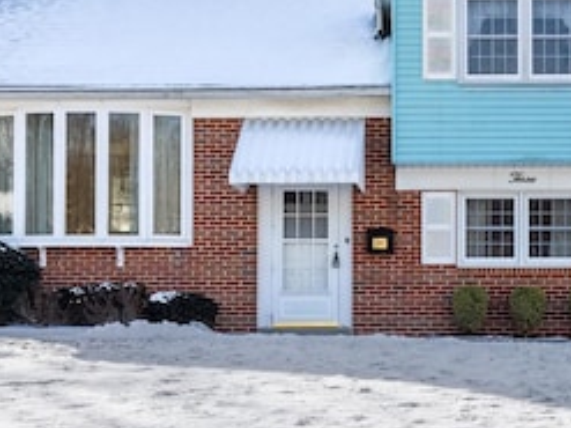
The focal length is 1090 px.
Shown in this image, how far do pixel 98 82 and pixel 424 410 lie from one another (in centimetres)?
1003

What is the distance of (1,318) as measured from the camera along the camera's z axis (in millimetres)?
16665

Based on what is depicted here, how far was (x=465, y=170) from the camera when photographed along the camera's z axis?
1619 cm

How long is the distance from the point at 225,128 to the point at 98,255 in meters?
2.71

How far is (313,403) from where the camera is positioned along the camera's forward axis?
29.6 feet

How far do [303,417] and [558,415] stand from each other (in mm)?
2043

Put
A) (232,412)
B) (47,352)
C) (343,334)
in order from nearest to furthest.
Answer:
(232,412), (47,352), (343,334)

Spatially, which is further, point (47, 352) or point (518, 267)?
point (518, 267)

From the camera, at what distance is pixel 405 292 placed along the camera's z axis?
53.7 feet

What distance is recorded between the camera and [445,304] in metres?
16.2

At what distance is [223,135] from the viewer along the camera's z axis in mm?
17008

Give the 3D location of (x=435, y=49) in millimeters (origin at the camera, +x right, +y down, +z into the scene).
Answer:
(2237, -2454, 16235)

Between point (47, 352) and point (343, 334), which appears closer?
point (47, 352)

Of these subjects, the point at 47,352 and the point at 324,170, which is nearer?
the point at 47,352

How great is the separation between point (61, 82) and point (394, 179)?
17.3 ft

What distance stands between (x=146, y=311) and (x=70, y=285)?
4.66 feet

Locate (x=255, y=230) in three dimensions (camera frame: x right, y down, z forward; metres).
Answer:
(-0.43, 0.25, 16.82)

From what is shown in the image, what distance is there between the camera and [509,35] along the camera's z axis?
53.2 feet

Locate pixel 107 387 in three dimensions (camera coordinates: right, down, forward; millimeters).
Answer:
(-1520, 1507, 9839)

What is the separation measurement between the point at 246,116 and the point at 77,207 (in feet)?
9.54

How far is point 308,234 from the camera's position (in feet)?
55.4

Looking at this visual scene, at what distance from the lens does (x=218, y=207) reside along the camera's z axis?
1686 centimetres

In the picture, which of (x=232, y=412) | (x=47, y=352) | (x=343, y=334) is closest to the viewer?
(x=232, y=412)
